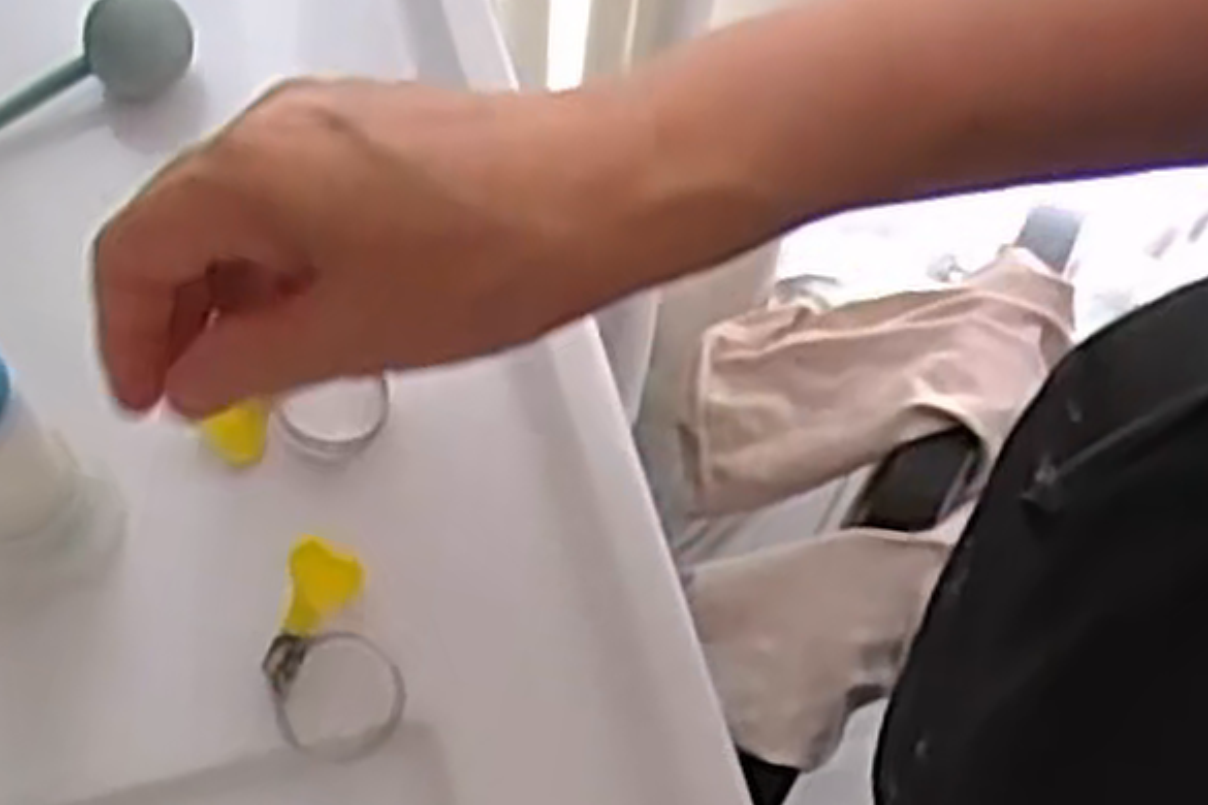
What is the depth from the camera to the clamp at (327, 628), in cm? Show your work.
Opposite edges: (290, 546), (364, 755)
True span across the view: about 5.8 cm
Span in the image = sqrt((364 - 290)^2 + (755 - 546)^2) = 222 px
Focal length: about 1650 px
Depth = focal length * true span / span in the image = 1650 * 5.8 / 222 = 43.1 cm
